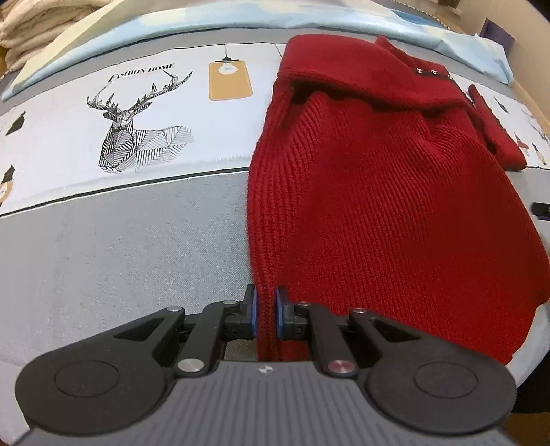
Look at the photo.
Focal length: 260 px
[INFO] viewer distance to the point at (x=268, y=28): 0.433m
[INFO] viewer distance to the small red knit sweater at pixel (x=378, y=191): 0.219m
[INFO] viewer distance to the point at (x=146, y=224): 0.231m
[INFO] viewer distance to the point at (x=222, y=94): 0.315m
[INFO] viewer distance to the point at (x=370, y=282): 0.192m
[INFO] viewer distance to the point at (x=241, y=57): 0.363m
